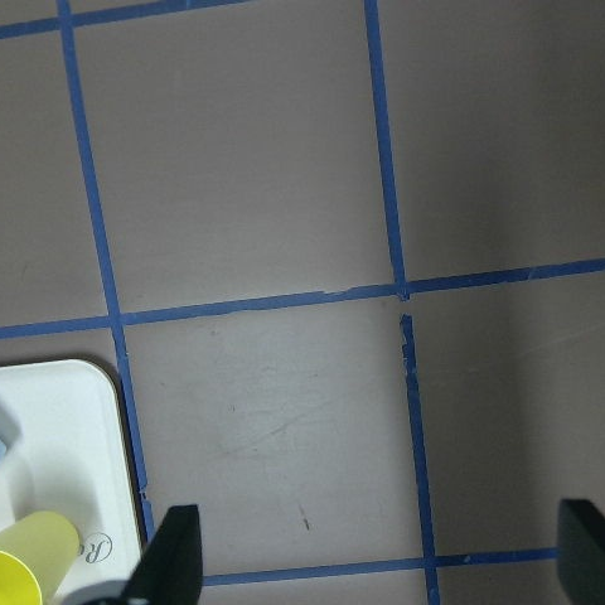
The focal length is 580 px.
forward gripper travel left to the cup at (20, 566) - 297 millimetres.
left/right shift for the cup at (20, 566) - Left 270 millimetres.
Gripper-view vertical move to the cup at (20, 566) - Down.
